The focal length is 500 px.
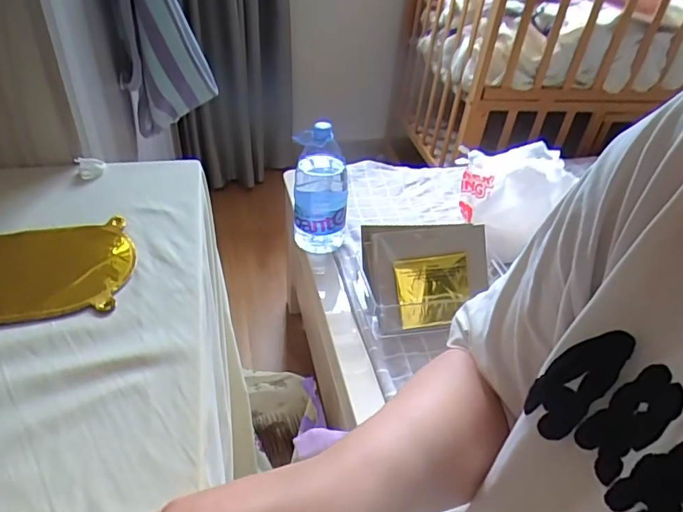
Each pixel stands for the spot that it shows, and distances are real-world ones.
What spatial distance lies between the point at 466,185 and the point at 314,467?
852 mm

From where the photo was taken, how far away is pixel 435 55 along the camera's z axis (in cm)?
150.1

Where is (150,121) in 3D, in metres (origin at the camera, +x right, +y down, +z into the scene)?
(-0.332, -0.234, 0.864)

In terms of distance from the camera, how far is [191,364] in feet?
1.14

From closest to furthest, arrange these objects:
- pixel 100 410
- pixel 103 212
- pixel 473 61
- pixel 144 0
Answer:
pixel 100 410, pixel 103 212, pixel 144 0, pixel 473 61

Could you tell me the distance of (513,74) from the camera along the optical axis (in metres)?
1.30

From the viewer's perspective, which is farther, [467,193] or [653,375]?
[467,193]

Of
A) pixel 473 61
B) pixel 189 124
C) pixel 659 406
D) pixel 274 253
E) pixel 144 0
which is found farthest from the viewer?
pixel 274 253

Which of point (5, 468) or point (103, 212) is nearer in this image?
point (5, 468)

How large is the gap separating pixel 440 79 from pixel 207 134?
745 mm

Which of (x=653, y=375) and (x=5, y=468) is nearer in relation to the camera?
(x=653, y=375)

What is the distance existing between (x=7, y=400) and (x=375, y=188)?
0.95 m

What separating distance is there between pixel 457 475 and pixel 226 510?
0.15 meters

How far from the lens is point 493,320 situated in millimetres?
349

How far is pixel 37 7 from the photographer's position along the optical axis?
459mm

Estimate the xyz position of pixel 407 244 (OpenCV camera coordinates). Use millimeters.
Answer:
(108, -19, 838)

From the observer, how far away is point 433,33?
1.47 meters

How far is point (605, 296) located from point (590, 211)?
1.95 inches

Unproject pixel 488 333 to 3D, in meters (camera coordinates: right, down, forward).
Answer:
(0.101, 0.054, 0.354)

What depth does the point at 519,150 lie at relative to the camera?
966mm

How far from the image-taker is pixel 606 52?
1.31 m

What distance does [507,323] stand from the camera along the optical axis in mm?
335

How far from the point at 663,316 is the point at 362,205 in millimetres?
910
